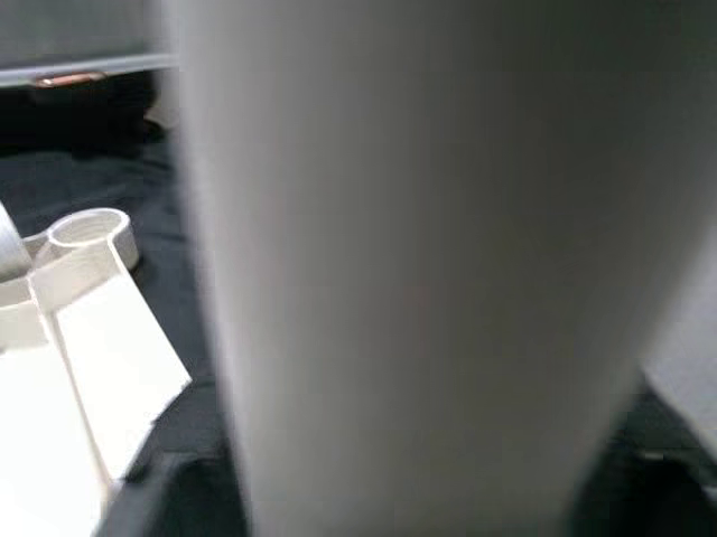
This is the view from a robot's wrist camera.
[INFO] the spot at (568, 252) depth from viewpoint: 4.6 cm
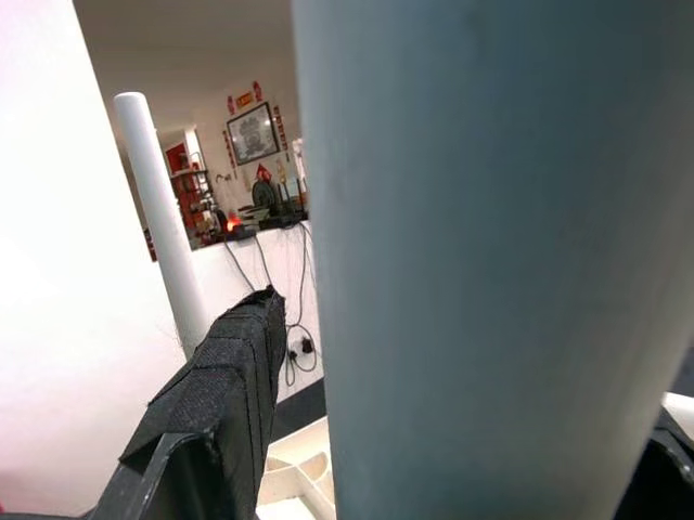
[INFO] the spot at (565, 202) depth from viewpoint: 3.6 cm
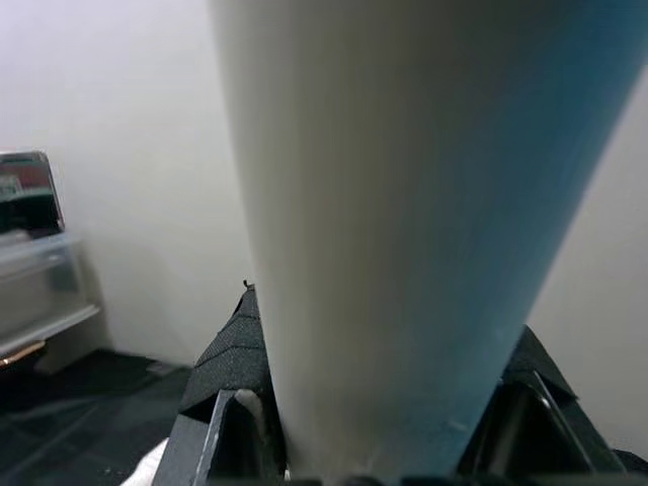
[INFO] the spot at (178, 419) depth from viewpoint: 6.3 cm
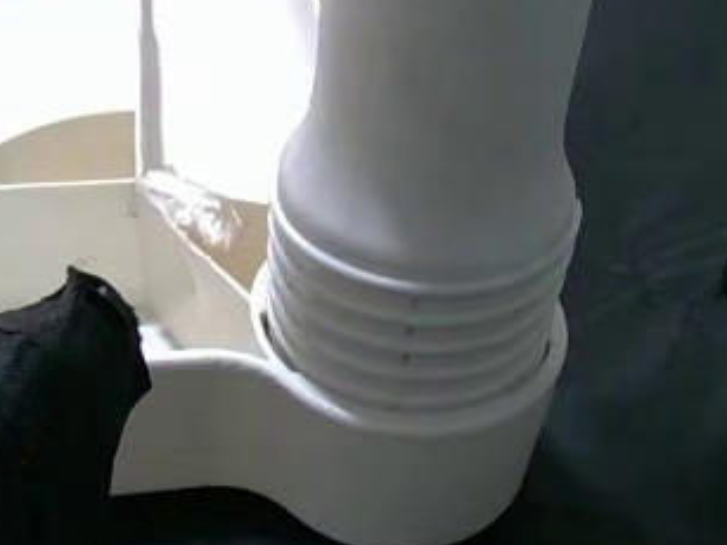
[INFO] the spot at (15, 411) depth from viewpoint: 7.4 cm
